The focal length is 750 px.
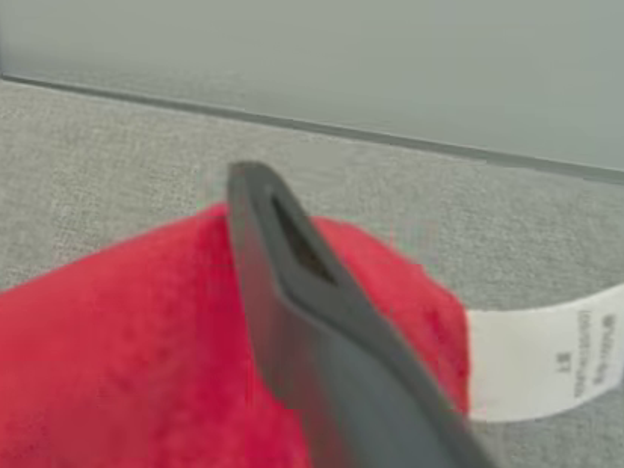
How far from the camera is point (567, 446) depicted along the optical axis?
0.24 metres

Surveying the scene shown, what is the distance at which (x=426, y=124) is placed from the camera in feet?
2.27

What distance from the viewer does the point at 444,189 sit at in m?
0.30

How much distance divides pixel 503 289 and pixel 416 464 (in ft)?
0.67

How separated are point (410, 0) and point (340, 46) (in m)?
0.06

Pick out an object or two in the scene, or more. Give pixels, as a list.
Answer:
- white care label [550,351]

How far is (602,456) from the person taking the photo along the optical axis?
9.67 inches

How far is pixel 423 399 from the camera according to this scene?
81 millimetres

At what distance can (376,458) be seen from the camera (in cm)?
7.6

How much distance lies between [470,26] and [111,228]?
431 mm

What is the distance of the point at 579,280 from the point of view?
0.29m

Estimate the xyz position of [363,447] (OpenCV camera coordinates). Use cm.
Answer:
(0.4, 1.9, 7.7)

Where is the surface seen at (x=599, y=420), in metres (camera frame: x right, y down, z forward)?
(0.076, 0.050, 0.253)

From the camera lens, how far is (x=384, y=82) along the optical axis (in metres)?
0.65
